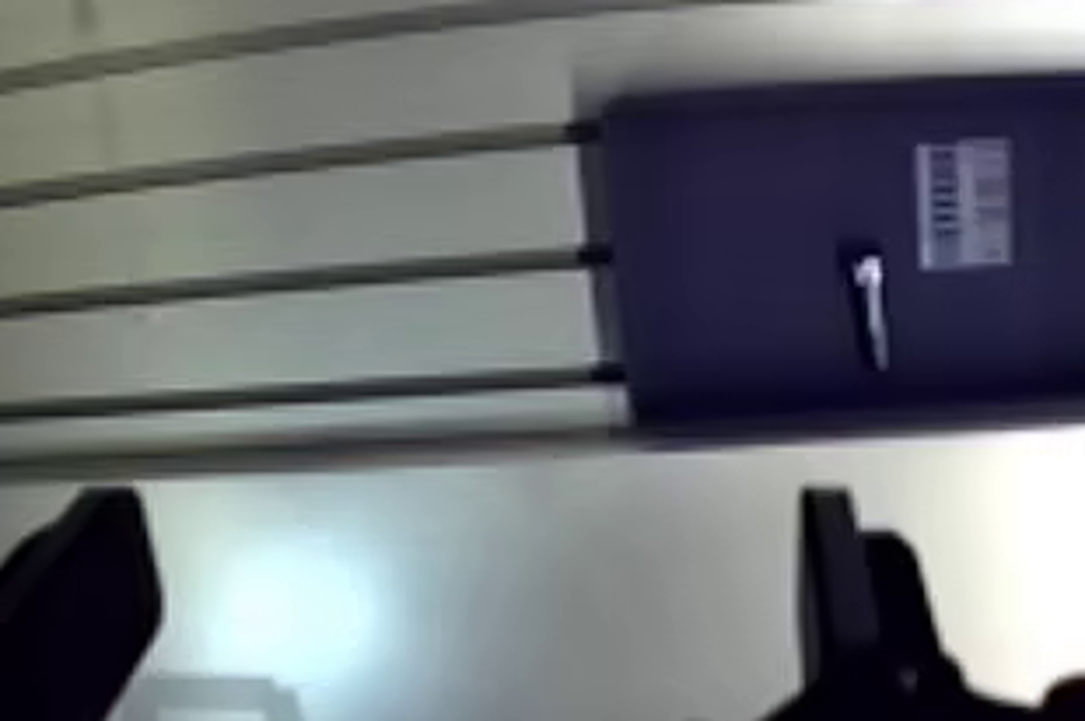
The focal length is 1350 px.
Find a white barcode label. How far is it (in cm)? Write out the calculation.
Location: (960, 166)
Opposite edges: (962, 142), (966, 268)
Span in the image = √((966 - 962)² + (268 - 142)²) = 126 px
Real span ≈ 5.0 cm
Depth = focal length × real span / span in the image = 1350 × 5.0 / 126 = 53.6 cm
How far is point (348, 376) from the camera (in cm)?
54.8
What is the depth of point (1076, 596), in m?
0.564
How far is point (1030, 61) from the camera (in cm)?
49.6
